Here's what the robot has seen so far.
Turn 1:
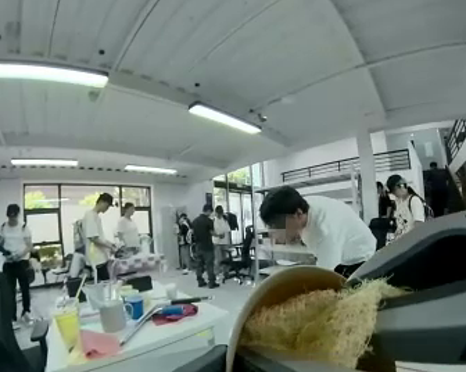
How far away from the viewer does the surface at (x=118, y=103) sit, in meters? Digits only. 2.70
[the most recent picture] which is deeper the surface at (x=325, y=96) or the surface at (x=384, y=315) surface at (x=325, y=96)
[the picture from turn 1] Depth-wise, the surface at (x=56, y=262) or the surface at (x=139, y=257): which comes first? surface at (x=139, y=257)
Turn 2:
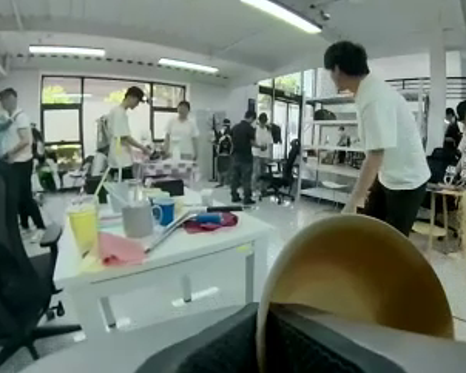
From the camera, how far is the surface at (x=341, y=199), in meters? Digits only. 3.36
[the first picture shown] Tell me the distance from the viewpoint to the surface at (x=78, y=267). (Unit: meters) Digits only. 2.07
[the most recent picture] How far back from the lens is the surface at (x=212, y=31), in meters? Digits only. 3.42
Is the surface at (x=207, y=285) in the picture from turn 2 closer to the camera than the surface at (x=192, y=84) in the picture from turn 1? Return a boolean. True
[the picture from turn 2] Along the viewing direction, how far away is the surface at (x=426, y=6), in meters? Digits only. 1.80
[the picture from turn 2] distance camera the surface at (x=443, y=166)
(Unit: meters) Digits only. 2.31
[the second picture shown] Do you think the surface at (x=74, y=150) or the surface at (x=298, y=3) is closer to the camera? surface at (x=298, y=3)
